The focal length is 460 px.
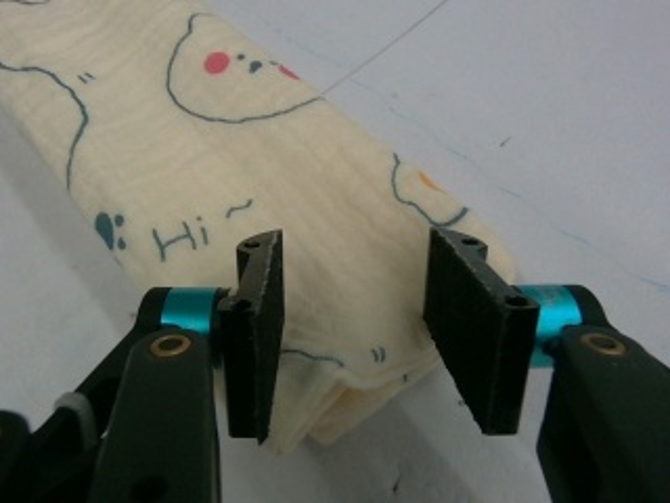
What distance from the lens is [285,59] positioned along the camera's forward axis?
161mm

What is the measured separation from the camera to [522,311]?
67mm

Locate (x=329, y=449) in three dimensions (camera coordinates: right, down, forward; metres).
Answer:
(-0.001, 0.047, 0.107)

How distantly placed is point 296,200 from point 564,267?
0.239 ft

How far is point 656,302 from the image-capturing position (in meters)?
0.116

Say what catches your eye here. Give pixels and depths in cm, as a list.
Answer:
- cloth (264, 158): 10.5 cm

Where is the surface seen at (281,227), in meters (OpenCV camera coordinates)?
(-0.012, -0.005, 0.099)

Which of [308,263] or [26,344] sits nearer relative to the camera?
[308,263]

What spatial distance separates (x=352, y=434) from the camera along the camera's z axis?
10.8 centimetres

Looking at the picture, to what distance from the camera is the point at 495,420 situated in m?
0.072

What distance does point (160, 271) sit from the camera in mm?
95

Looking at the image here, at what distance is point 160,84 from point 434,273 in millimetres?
97

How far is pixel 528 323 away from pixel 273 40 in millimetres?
141

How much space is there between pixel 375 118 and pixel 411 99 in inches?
0.53

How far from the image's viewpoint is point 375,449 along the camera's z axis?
0.106m

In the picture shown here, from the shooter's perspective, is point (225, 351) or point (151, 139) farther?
point (151, 139)

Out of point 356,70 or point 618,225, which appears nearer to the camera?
point 618,225

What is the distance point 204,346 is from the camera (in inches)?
2.55
